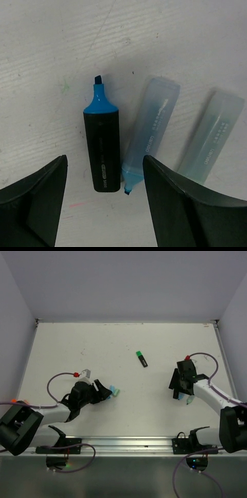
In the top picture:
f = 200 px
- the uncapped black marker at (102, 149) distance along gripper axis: 0.7 cm.
